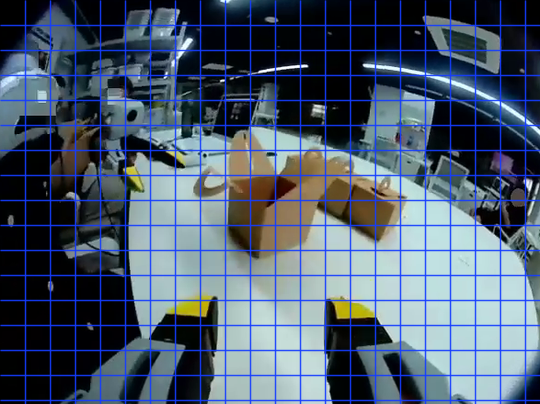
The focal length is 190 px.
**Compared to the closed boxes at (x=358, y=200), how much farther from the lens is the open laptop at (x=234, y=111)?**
487 millimeters

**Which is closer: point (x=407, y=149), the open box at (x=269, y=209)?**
The open box at (x=269, y=209)

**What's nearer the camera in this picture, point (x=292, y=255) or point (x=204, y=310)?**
Point (x=204, y=310)

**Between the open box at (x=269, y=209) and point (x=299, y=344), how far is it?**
153 millimeters

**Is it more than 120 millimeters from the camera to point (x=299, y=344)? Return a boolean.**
True

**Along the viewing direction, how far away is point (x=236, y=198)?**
270 millimeters

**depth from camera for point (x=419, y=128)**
2722 millimeters

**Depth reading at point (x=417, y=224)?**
413 millimeters

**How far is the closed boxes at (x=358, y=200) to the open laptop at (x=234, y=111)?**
731 millimeters

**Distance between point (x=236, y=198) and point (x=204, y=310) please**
193 millimeters

